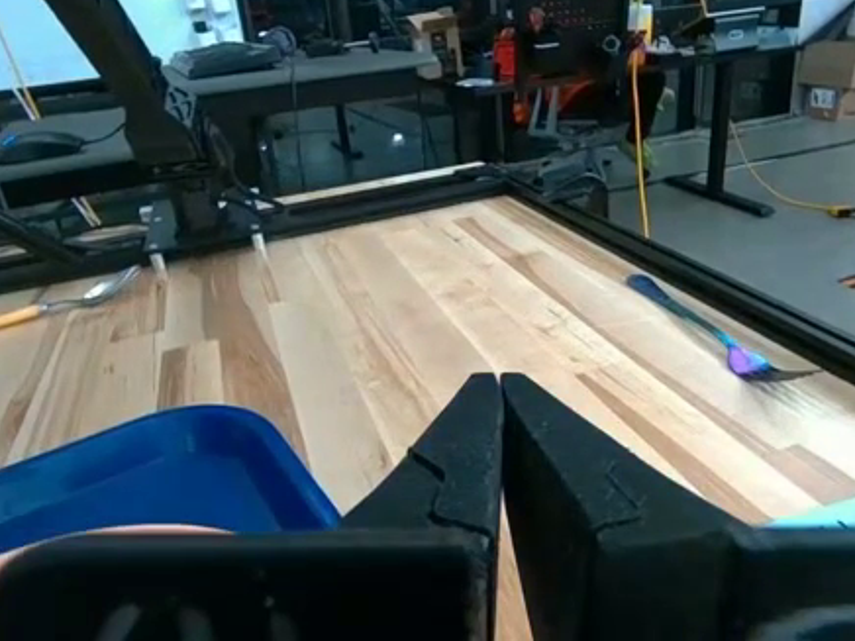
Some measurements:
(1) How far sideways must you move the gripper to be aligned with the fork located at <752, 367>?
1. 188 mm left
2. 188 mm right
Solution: 2.
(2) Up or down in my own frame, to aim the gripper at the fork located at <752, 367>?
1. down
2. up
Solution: 1.
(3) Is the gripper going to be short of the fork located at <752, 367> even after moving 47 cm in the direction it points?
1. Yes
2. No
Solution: 2.
